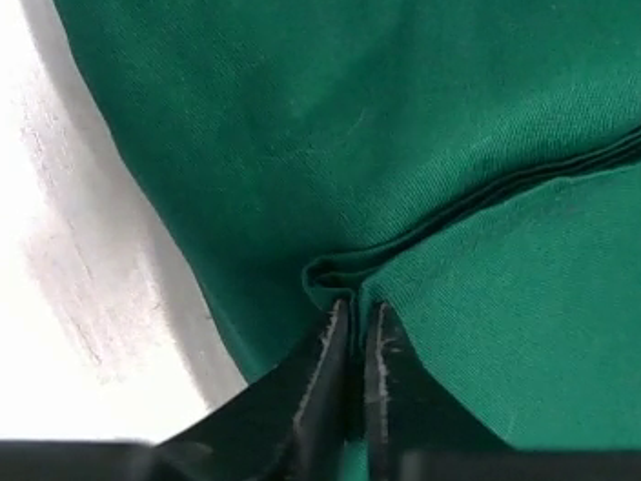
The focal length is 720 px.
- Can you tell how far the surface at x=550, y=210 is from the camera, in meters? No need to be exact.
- Approx. 0.21 meters
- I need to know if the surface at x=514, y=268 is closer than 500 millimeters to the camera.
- Yes
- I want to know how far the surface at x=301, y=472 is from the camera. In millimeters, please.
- Approx. 69 millimeters
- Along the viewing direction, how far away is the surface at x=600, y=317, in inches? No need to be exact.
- Approx. 9 inches
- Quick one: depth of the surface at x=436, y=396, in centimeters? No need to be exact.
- Approx. 9 centimeters
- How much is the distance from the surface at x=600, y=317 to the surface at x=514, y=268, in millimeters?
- Approx. 49 millimeters
